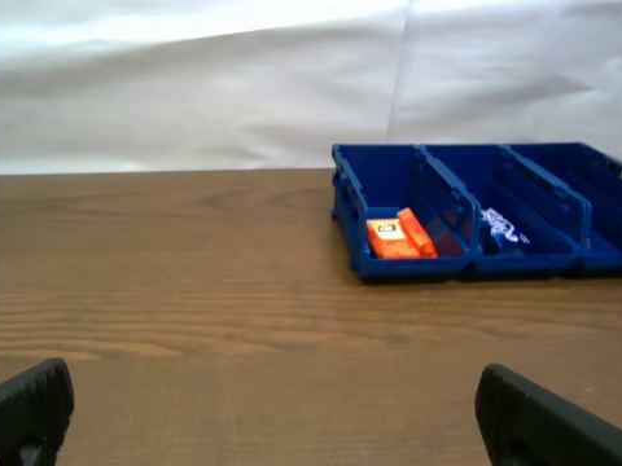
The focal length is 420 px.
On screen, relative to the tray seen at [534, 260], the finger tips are lower.
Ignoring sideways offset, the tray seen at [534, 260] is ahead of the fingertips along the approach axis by 26.8 centimeters.
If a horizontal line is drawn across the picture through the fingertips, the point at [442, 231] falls above it.
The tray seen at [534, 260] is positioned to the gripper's right.
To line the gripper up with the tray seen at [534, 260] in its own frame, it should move 22.4 centimeters to the right and 11.4 centimeters down.
